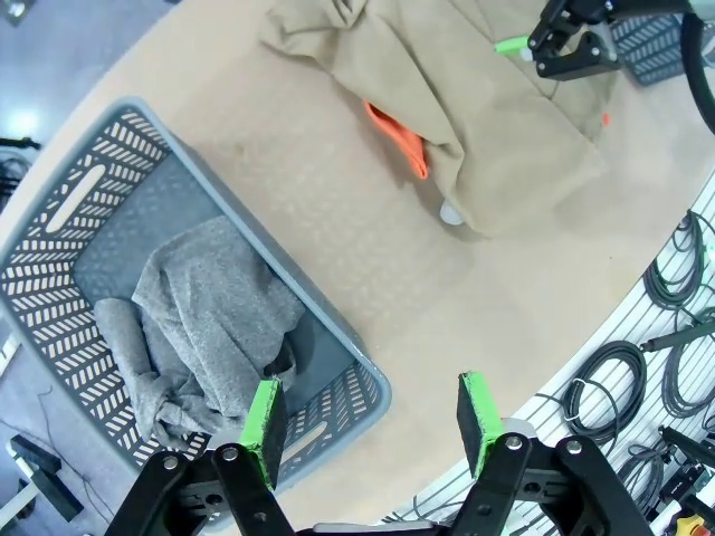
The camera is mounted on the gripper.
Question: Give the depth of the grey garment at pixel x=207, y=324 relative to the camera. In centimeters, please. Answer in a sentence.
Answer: It's about 29.9 cm away.

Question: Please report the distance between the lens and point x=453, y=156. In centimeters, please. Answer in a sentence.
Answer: The camera is 31.9 cm from point x=453, y=156.

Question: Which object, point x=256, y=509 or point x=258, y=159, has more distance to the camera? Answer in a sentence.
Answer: It's point x=258, y=159.

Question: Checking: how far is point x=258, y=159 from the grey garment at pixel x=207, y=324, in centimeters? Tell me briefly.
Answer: Looks like 16.9 cm.

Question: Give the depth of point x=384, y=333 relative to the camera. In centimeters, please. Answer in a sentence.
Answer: Point x=384, y=333 sits about 39.8 cm away.

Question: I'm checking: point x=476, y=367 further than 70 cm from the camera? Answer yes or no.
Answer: No.

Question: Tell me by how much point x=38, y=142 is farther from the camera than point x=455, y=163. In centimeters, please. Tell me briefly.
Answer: Looks like 84.6 cm.

